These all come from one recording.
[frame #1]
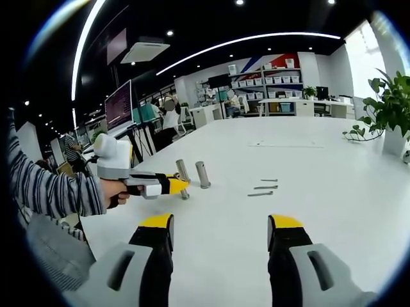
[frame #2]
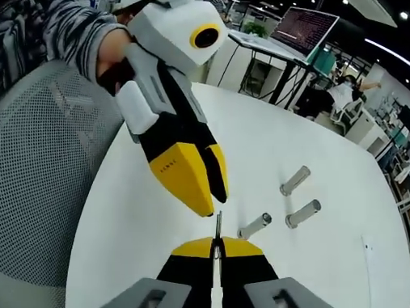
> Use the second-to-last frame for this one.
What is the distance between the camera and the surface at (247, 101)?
Close to 4.634 metres.
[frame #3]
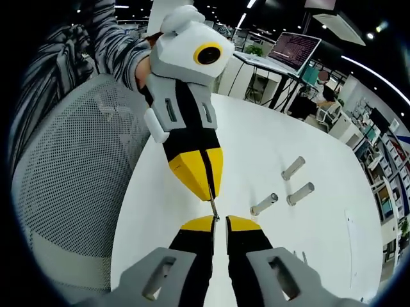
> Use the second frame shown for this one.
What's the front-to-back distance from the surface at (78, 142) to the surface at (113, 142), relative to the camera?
Roughly 0.057 metres farther from the camera.
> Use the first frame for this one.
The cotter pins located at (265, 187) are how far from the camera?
I'd estimate 0.273 metres.
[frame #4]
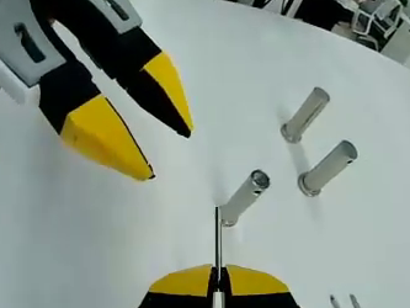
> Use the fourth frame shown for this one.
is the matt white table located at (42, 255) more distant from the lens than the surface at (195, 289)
Yes.
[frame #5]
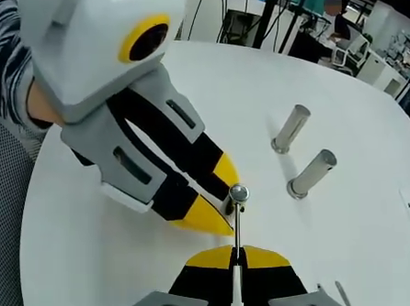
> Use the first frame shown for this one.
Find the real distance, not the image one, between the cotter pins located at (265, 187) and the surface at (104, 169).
I get 0.308 metres.
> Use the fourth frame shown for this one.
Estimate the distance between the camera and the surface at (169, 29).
Approximately 0.333 metres.
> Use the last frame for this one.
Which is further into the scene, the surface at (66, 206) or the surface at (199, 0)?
It's the surface at (199, 0).
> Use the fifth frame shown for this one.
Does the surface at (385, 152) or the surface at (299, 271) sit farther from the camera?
Probably the surface at (385, 152).
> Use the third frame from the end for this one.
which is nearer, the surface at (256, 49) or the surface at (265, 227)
The surface at (265, 227), I think.
